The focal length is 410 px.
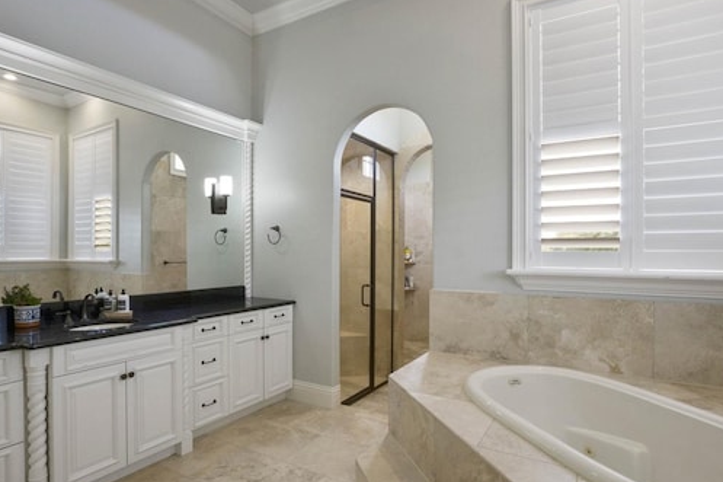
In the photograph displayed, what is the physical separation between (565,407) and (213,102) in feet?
10.6

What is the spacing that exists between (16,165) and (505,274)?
2.86m

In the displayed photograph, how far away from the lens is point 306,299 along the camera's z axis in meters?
3.37

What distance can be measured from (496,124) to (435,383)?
5.23 feet

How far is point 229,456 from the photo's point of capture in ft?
8.05

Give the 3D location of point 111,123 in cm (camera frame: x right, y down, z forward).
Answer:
(-161, -76, 258)

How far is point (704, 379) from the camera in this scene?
2103 millimetres

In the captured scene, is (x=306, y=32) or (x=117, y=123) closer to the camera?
(x=117, y=123)

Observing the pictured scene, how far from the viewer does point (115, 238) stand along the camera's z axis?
260cm

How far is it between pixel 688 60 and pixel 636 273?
1089 millimetres

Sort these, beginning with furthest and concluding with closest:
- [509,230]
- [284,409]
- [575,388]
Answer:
[284,409]
[509,230]
[575,388]

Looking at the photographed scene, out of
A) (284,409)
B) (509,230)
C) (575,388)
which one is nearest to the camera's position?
(575,388)

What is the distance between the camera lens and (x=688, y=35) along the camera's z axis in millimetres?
2158

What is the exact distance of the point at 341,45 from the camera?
3232mm

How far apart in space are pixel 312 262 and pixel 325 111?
1.22 m

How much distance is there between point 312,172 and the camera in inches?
132

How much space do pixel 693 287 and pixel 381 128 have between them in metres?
2.83

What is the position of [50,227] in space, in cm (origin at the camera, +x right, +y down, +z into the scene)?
(-182, -8, 231)

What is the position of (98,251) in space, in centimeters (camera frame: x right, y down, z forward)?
(-168, 7, 253)

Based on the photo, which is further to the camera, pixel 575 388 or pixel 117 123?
pixel 117 123

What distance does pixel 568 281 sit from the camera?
2368 mm

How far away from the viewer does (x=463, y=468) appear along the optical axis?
1445 millimetres

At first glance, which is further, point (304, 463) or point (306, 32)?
point (306, 32)
